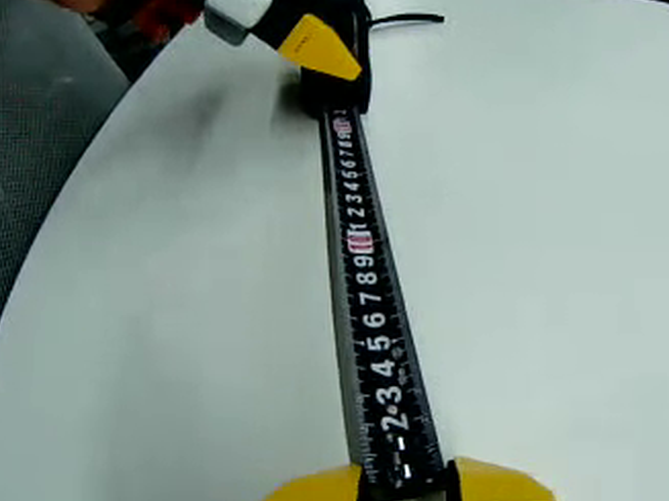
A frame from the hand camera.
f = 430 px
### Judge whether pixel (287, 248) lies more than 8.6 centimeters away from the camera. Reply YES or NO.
YES

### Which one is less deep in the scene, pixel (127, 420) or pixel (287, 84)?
Pixel (127, 420)

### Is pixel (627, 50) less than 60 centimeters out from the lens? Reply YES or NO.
YES

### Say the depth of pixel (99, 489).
13.2 centimeters

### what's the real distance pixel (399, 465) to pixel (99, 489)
11.9 centimeters

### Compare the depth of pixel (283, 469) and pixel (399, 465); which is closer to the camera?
Pixel (399, 465)

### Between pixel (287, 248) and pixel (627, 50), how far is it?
42.6 centimeters

